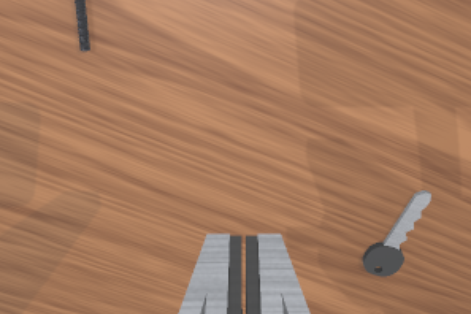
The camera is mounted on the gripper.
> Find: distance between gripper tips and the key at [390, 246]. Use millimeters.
roughly 158 mm
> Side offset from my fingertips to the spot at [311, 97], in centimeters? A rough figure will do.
It's 3 cm to the right.
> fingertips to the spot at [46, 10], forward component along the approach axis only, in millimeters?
Estimated 113 mm.
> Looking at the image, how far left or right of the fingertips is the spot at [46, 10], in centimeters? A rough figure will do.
7 cm to the left to line up with the spot at [46, 10].
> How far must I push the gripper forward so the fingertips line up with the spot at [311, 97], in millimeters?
I'd say 111 mm.
